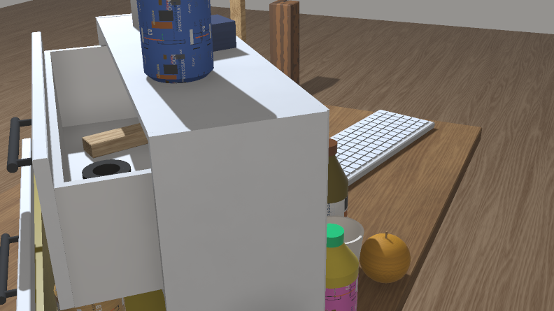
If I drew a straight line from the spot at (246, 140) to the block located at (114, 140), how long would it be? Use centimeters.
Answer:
Around 35.8 centimetres.
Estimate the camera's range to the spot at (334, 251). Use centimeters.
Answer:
It's roughly 69.7 centimetres from the lens.
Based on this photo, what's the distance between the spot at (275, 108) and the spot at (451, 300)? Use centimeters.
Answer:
Around 145.6 centimetres.
